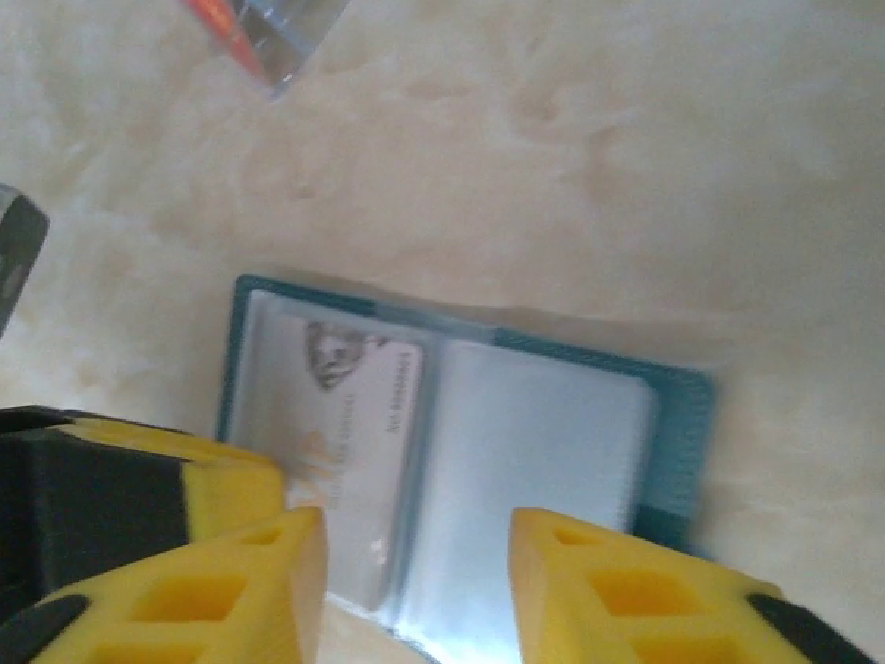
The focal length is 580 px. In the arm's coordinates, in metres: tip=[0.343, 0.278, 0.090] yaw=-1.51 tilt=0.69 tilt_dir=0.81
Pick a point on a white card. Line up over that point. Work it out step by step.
White card: at (365, 430)
Going straight down, the gripper lands at: (552, 453)
Error right in the image ≈ -0.056 m
Error up in the image ≈ 0.003 m
Image right, in the arm's axes = (cos(yaw), sin(yaw)) = (cos(-1.51), sin(-1.51)) = (0.061, -0.998)
Image up, in the arm's axes = (-sin(yaw), cos(yaw)) = (0.998, 0.061)
Move = error right * image right + error up * image up = -0.056 * (0.061, -0.998) + 0.003 * (0.998, 0.061) = (0.000, 0.056) m
New position = tip + move = (0.343, 0.278) + (0.000, 0.056) = (0.343, 0.334) m
Length of the move = sqrt(0.000^2 + 0.056^2) = 0.056 m
Already lined up (within 0.02 m)? 0.056 >= 0.02, so no
